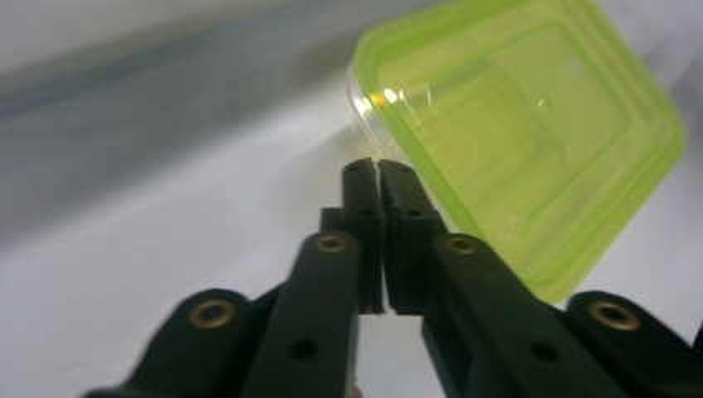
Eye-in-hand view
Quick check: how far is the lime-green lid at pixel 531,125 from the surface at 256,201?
14.4 cm.

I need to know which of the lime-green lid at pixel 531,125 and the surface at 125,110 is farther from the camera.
The lime-green lid at pixel 531,125.

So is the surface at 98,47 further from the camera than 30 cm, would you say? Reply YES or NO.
NO.

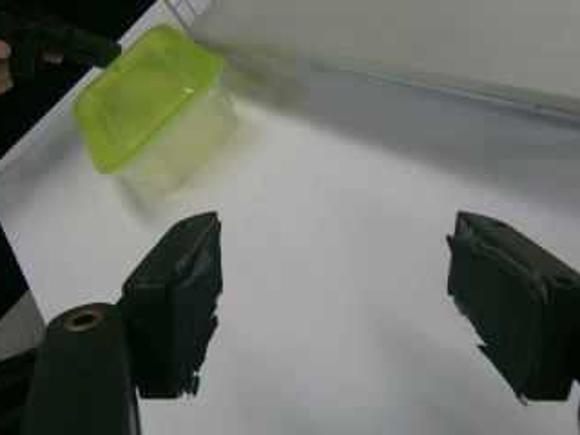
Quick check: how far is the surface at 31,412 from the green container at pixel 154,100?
26.5 cm.

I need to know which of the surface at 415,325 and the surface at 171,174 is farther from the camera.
The surface at 171,174.

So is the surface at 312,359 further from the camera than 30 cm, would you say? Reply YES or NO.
NO.

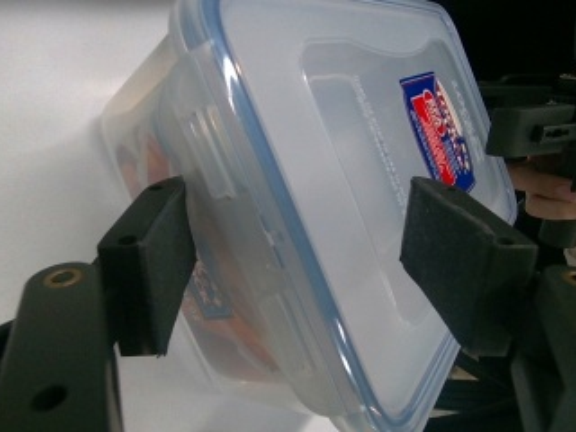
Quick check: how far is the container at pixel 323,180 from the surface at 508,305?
4.2 cm.

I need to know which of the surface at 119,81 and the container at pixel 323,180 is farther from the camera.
The surface at 119,81.

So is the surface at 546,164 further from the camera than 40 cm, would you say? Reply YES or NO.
NO.

